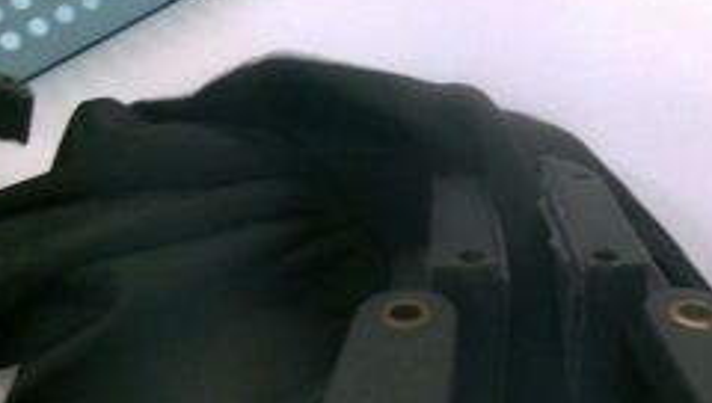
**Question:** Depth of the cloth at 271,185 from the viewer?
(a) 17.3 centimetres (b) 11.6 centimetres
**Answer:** (a)

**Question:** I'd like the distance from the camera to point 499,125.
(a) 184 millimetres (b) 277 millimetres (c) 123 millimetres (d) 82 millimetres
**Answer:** (c)

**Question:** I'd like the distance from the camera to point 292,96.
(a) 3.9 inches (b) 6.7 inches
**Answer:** (b)

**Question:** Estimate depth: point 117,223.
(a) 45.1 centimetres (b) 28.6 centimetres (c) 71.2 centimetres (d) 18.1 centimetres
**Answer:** (d)

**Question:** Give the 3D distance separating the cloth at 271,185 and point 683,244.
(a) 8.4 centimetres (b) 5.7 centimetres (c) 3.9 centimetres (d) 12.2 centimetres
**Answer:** (d)

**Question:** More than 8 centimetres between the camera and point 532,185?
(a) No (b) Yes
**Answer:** (b)

